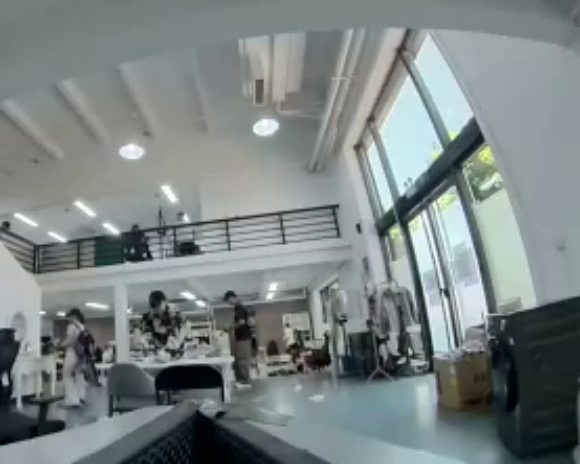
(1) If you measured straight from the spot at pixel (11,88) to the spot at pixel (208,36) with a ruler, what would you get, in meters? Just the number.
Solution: 1.115
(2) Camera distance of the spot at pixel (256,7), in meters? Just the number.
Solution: 1.318
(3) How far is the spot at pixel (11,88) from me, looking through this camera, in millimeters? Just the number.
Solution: 1192
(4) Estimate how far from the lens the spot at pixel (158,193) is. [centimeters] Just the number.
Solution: 673.7
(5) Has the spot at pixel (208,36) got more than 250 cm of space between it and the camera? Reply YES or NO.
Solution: NO.
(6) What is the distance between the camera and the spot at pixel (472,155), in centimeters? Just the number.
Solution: 364.1
